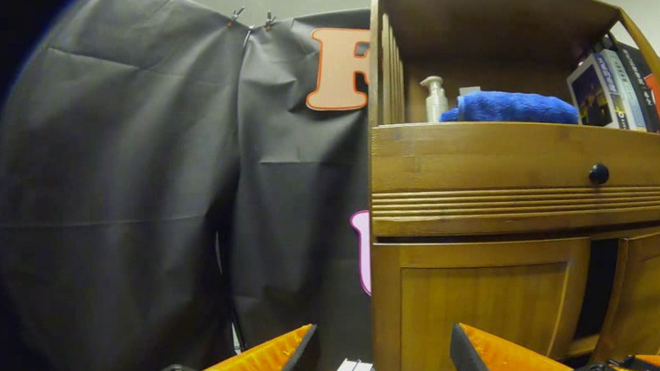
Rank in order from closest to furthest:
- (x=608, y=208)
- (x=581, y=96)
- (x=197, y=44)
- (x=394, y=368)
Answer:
(x=608, y=208)
(x=394, y=368)
(x=581, y=96)
(x=197, y=44)

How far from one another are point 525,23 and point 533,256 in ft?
2.001

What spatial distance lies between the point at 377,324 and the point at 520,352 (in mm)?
234

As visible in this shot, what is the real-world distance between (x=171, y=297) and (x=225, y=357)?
28.0cm

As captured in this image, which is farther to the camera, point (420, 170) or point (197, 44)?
point (197, 44)

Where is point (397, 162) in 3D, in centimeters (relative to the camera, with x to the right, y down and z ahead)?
(7.3, -2.9, 29.1)

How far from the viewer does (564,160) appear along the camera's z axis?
0.702 ft

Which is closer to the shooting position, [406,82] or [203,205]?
[203,205]

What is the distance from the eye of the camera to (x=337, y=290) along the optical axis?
2.043 feet

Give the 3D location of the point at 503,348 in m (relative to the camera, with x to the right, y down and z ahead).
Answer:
(0.077, 0.087, 0.085)

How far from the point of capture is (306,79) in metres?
0.730

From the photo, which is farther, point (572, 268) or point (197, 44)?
point (197, 44)

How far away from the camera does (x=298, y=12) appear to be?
78.1cm

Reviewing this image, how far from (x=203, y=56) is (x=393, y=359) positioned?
2.721 ft

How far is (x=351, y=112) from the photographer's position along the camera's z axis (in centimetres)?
67.9

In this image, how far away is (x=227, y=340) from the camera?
55.0 centimetres

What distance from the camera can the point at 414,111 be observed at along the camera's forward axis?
26.04 inches

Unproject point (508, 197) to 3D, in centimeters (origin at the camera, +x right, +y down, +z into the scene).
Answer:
(18.4, 1.2, 23.8)

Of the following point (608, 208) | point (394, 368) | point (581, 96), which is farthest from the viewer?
point (581, 96)

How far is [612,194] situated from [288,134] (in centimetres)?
67.7

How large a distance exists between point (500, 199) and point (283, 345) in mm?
252

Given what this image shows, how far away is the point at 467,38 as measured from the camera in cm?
53.2

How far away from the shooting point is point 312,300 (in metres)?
0.625
